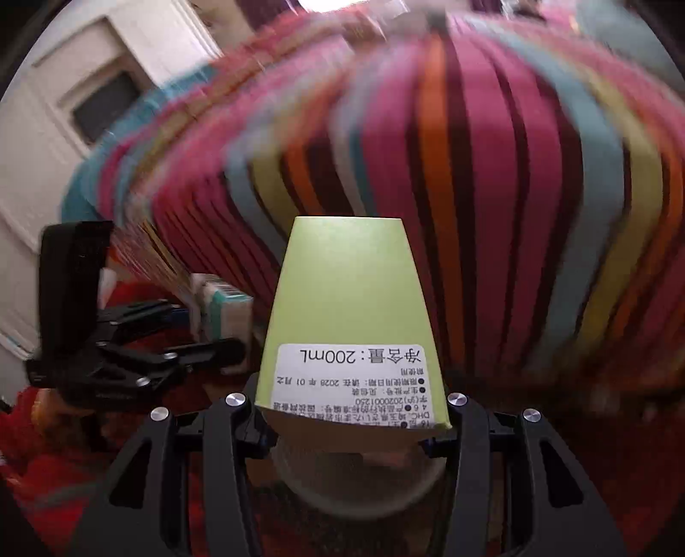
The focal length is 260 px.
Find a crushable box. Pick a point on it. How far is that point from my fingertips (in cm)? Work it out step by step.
Where the fingertips would meet: pixel (345, 357), depth ≈ 12.9 cm
Crushable box: pixel (349, 317), depth ≈ 8.4 cm
Ahead = object depth − fingertip depth = 8.4 − 12.9 = -4.5 cm
Right of the fingertips ≈ 0.1 cm
Down from the fingertips ≈ -2.6 cm
Distance = √(ahead² + right² + down²) = √((-4.5)² + 0.1² + (-2.6)²) = 5.2 cm
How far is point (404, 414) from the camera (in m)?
0.063
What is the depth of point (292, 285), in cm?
9.4
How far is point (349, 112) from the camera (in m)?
0.117
